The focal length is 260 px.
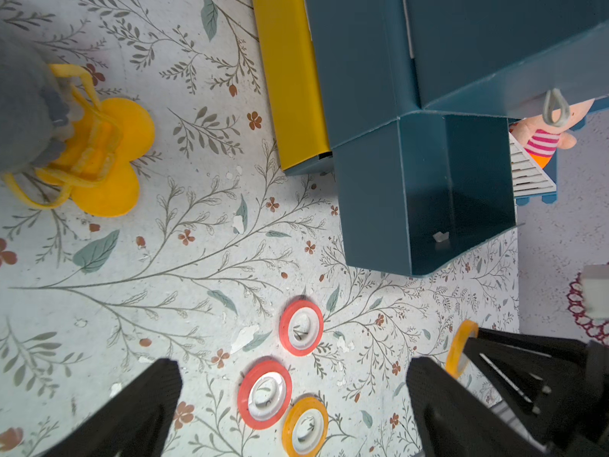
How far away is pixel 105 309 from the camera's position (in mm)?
179

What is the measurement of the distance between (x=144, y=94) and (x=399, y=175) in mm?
200

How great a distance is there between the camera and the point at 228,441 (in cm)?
22.4

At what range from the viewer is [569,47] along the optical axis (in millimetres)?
94

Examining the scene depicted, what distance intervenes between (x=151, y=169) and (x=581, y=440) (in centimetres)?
36.9

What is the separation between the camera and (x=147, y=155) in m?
0.197

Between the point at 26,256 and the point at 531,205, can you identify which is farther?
the point at 531,205

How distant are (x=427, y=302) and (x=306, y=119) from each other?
1.071ft

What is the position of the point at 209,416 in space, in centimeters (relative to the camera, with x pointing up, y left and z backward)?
(-14.9, 8.0, -21.6)

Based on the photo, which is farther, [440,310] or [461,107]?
[440,310]

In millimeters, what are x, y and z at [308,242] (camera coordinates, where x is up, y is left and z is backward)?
(-13, -4, -277)

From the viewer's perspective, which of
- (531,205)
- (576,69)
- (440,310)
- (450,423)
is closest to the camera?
(450,423)

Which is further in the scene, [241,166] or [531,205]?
[531,205]

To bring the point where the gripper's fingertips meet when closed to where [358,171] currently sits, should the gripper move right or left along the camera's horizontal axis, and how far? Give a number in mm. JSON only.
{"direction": "right", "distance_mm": 39}

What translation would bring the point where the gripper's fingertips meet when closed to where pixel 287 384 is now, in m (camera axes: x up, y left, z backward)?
(-0.093, 0.015, -0.155)

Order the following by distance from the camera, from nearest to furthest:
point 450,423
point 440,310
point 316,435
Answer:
point 450,423
point 316,435
point 440,310

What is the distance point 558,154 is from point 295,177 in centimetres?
74.9

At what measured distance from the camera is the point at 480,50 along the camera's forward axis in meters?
0.111

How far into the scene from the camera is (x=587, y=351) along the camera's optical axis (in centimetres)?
21.7

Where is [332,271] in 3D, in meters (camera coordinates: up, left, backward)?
(-0.046, -0.031, -0.294)

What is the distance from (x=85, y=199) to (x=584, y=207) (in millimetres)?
900

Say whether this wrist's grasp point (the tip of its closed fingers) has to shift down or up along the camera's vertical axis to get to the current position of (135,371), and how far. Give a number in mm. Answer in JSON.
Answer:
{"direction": "down", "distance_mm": 49}

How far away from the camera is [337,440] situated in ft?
0.955

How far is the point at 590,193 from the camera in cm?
59.2

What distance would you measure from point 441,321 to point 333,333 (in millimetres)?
229

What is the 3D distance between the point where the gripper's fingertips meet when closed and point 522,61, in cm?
14.1

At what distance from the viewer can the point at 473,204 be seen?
0.290 meters
